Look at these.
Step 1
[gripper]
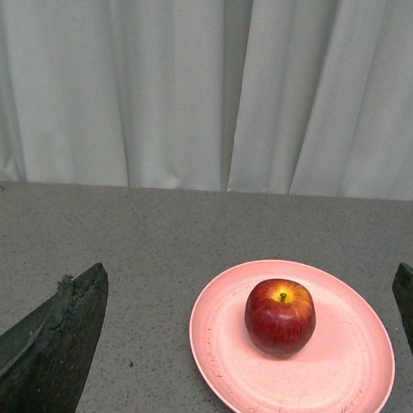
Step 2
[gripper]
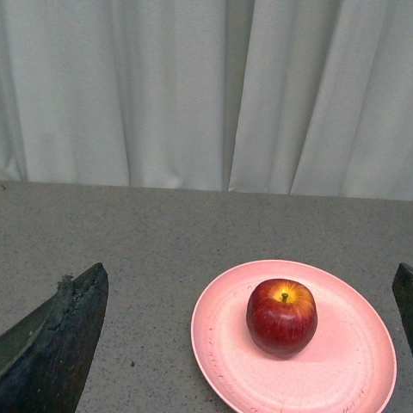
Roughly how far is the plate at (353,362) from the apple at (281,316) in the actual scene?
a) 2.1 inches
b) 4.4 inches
b)
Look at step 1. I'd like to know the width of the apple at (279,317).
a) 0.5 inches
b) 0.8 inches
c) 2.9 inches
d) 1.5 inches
c)
